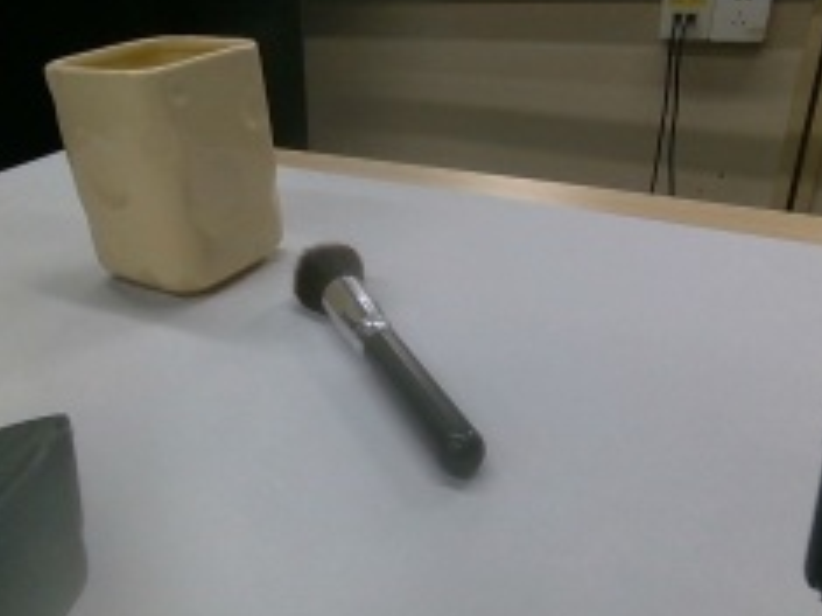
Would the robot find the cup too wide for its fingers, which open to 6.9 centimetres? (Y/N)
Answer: Y
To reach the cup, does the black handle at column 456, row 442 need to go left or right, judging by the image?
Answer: left
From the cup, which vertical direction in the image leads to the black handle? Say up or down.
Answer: down
